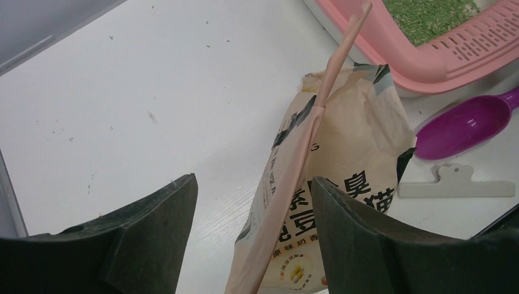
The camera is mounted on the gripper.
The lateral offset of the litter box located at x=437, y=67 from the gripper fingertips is 21.4 cm right.
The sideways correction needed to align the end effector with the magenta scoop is 28.2 cm right.
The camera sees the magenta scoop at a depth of 35.3 cm.
